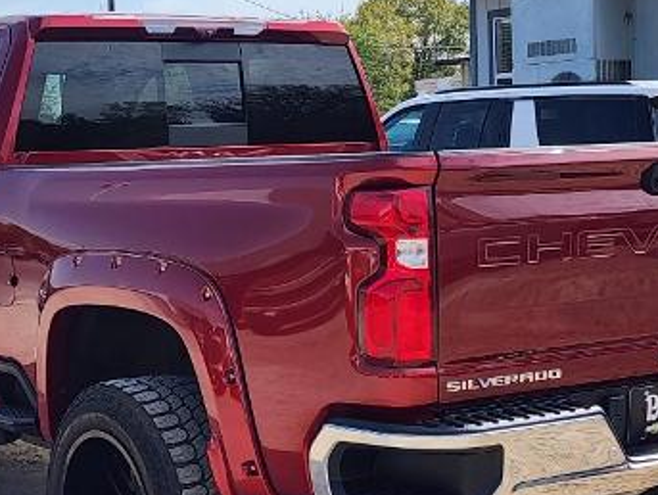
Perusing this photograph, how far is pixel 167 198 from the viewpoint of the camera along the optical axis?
4.03m

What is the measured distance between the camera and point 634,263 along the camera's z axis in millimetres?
3789

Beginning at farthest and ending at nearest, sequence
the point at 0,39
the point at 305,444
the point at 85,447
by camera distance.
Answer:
the point at 0,39, the point at 85,447, the point at 305,444

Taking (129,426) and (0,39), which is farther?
(0,39)

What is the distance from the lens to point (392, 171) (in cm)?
344

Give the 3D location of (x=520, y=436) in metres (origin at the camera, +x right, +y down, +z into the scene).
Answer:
(0.45, 0.44, 3.46)

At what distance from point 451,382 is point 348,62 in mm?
2700

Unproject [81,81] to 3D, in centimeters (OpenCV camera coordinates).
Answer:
(-87, -59, 520)

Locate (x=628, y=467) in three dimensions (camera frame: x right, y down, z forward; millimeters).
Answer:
(740, 544, 3672)

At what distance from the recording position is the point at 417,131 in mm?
11385

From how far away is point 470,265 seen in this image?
3510 mm

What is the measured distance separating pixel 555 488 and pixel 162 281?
1187 mm

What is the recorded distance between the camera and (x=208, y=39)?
5.55 m

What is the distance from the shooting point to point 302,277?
3.61 m

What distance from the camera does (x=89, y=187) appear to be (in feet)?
14.3

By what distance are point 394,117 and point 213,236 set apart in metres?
7.92

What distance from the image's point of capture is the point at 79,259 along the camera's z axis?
430cm

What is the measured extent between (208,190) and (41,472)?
10.3 feet

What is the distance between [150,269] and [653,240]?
1332 millimetres

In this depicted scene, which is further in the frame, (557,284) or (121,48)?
(121,48)

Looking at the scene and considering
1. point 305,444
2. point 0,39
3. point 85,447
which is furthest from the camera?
point 0,39

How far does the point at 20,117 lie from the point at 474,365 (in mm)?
2145

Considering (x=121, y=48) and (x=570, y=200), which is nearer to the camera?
(x=570, y=200)
